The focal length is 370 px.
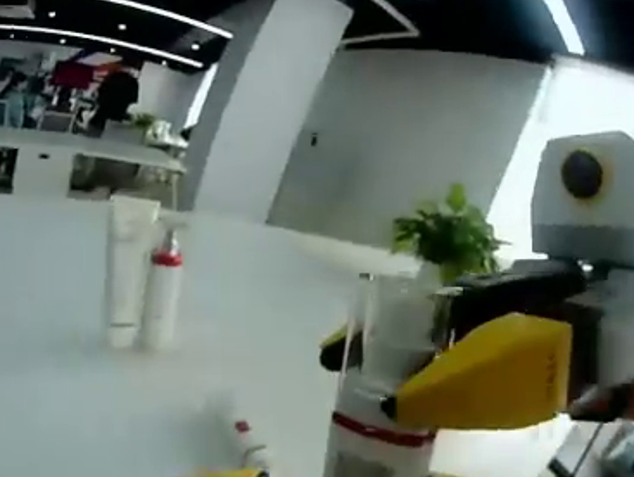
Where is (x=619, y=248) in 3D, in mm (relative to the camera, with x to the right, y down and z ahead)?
(122, -3, 112)

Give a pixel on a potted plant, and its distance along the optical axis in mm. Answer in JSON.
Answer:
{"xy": [453, 235], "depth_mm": 1054}

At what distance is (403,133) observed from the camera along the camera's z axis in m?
2.949

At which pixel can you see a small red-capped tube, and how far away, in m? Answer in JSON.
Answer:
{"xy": [242, 439], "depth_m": 0.294}

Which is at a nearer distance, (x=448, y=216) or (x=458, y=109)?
(x=448, y=216)

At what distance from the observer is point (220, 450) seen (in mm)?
303

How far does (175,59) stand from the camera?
5043 millimetres

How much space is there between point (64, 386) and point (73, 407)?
33 millimetres

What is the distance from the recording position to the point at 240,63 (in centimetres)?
253.2

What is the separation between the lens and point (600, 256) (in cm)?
12.2

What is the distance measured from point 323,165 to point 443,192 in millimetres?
1271

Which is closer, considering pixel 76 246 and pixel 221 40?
pixel 76 246

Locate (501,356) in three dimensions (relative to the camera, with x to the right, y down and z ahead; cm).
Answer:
(4.0, 2.5, 6.9)

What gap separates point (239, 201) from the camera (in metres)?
2.880

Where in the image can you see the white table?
[4,429]

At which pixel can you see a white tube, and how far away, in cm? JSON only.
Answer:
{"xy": [132, 291], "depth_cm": 38.9}

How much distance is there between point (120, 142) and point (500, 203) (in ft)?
10.102

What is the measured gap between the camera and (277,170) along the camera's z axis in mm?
2978

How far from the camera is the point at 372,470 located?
0.256ft

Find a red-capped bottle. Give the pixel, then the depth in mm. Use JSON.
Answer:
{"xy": [164, 296], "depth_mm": 408}

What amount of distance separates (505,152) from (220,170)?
2.082 m
